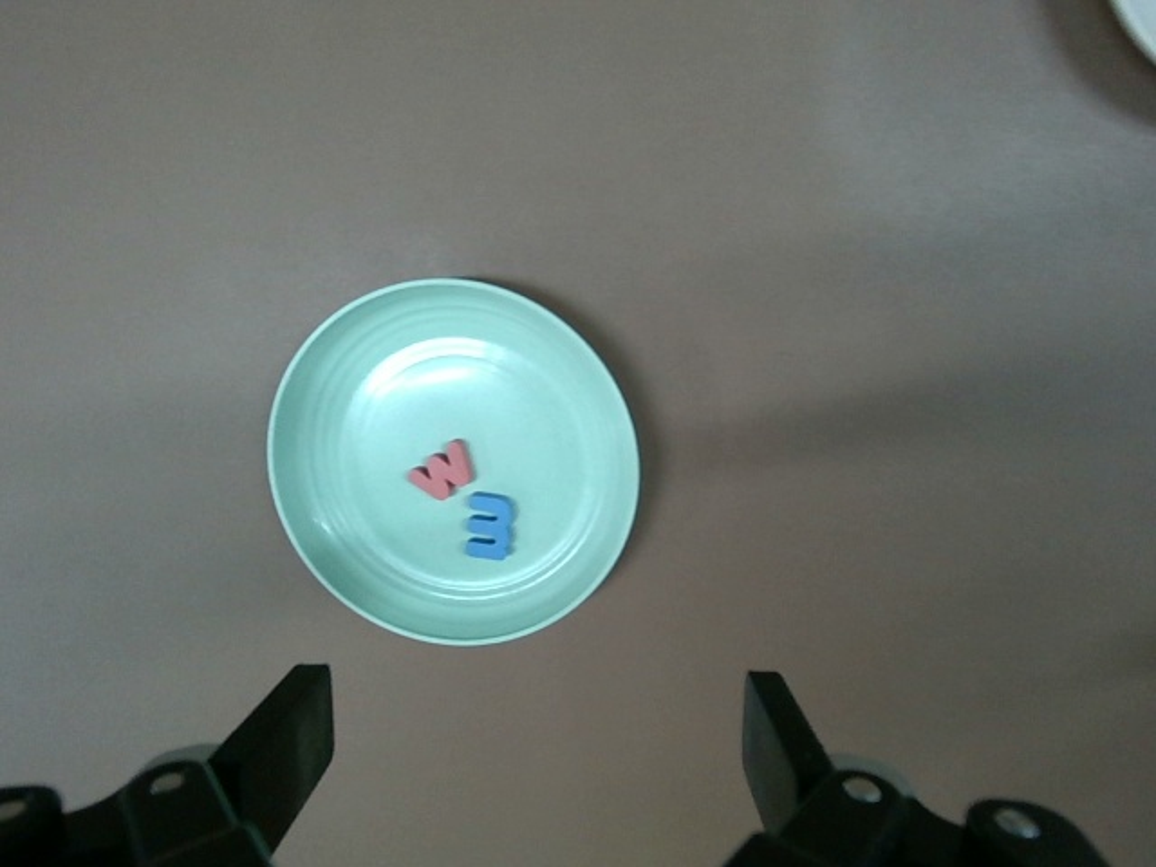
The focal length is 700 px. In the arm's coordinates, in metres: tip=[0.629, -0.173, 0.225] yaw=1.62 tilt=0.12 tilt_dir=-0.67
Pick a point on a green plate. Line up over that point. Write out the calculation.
Green plate: pixel (423, 365)
Going straight down, the gripper lands at: (597, 482)
Error right in the image: about -0.093 m
Error up in the image: about 0.065 m
Image right, in the arm's axes = (cos(yaw), sin(yaw)) = (cos(1.62), sin(1.62)) = (-0.049, 0.999)
Image up, in the arm's axes = (-sin(yaw), cos(yaw)) = (-0.999, -0.049)
Move = error right * image right + error up * image up = -0.093 * (-0.049, 0.999) + 0.065 * (-0.999, -0.049) = (-0.060, -0.096) m
Target = tip + move = (0.629, -0.173) + (-0.060, -0.096) = (0.569, -0.269) m
Length of the move = sqrt((-0.060)^2 + (-0.096)^2) = 0.113 m
Lined up before moving (within 0.02 m)? 0.113 >= 0.02, so no
